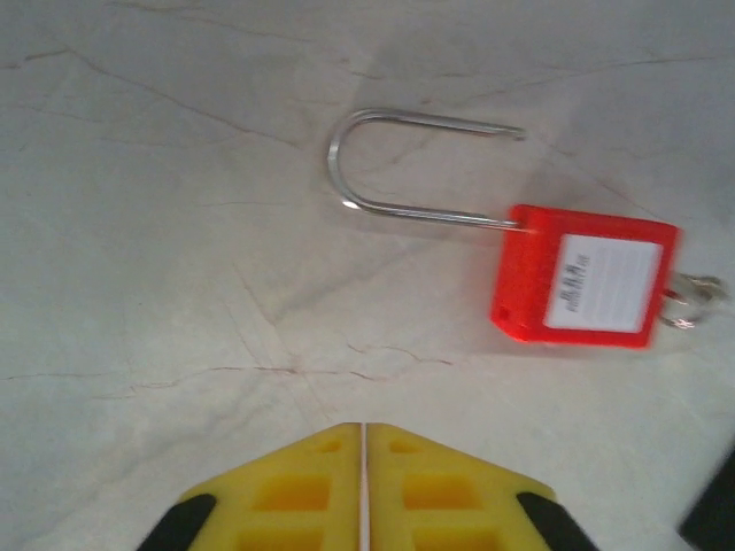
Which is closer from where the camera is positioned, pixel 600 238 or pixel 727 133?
pixel 600 238

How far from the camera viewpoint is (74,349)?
0.416 ft

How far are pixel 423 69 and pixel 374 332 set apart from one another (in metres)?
0.08

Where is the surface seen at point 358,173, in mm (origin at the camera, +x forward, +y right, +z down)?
(129, -1, -30)

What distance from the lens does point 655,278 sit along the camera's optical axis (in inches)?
5.11

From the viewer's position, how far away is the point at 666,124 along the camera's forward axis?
14.2cm

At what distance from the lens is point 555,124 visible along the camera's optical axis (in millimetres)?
136

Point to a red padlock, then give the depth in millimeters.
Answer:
[586, 277], 127 millimeters

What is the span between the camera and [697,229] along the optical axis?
6.05 inches

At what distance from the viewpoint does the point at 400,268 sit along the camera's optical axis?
0.453 feet

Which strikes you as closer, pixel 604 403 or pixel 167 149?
pixel 167 149

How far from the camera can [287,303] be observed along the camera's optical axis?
13.4cm

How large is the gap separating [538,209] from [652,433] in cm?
11.1

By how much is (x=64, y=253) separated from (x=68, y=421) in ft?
0.17

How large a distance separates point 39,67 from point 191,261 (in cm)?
5.9

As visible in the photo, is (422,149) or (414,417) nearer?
(422,149)

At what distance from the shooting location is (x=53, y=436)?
0.13 meters

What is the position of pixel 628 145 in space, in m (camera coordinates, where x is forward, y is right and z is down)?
(0.142, 0.085, -0.042)

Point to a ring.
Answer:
(691, 301)
